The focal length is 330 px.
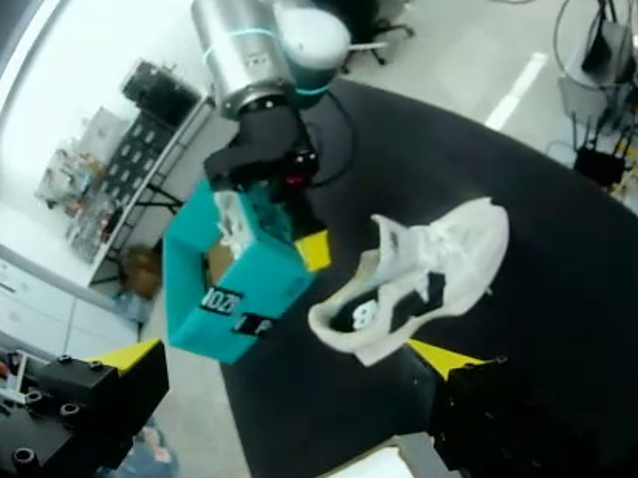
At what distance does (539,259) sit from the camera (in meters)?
0.343

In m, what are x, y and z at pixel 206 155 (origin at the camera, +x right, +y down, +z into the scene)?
(-1.172, -0.879, 3.214)

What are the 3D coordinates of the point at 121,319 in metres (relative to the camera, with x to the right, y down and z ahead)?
(-2.086, 0.897, 2.970)

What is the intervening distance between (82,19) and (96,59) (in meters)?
0.459

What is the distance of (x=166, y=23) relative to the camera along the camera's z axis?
2.286 meters

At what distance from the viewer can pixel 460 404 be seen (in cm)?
7.0

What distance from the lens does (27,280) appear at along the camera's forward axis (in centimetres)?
221.8

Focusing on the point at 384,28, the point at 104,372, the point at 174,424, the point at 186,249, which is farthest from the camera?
the point at 384,28

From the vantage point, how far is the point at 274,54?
0.325 m

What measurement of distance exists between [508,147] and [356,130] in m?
0.372

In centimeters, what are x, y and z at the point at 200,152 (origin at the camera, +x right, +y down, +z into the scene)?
(-122.8, -90.5, 316.9)

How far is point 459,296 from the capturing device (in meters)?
0.376

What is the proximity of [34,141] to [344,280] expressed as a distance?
3552mm

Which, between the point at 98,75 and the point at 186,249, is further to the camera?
the point at 98,75

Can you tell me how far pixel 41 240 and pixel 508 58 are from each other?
440.5 cm

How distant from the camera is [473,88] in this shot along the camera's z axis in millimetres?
1499

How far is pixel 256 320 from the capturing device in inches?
23.57

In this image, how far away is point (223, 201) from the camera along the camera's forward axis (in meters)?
0.764

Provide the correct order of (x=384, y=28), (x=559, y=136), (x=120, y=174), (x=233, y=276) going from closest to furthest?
(x=233, y=276), (x=559, y=136), (x=384, y=28), (x=120, y=174)

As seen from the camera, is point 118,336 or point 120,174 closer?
point 120,174

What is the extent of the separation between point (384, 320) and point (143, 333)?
3336 millimetres

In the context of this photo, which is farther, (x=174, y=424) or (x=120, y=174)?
(x=120, y=174)

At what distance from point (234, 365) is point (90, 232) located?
3187mm
